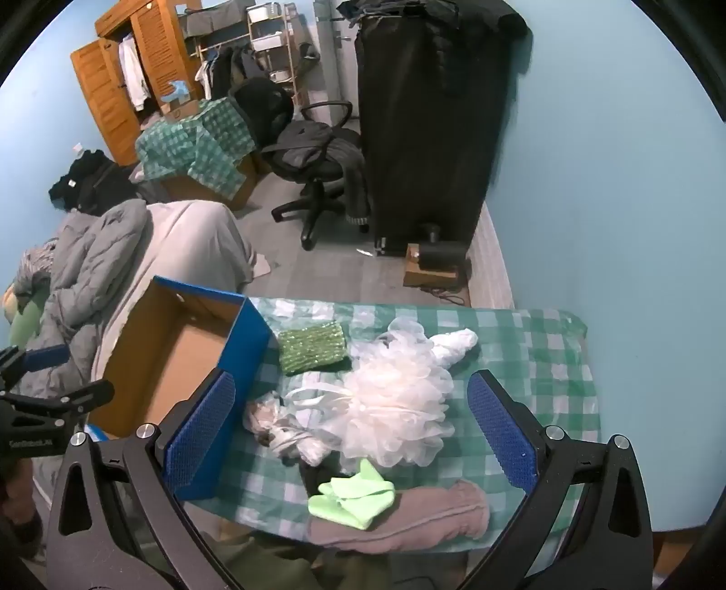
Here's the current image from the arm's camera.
Could you figure out which of the tablecloth at pixel (x=544, y=344) and pixel (x=396, y=300) is farther away?
pixel (x=396, y=300)
Compute the depth of pixel (x=421, y=105) in camera coordinates. I need it in centimeters. Leave out the unit.
75.3
Pixel (x=282, y=378) is less than 20 cm from camera, true?
no
Straight-line distance, pixel (x=131, y=371) to the tablecloth at pixel (x=544, y=344), in centimeters? Leave out the unit.
74.5
Which of the two, pixel (x=564, y=147) or pixel (x=464, y=343), is further from the camera?
pixel (x=564, y=147)
What is the distance between pixel (x=273, y=243) and pixel (x=396, y=300), measured point to point, in centimeters? Leave out the unit.
80.2
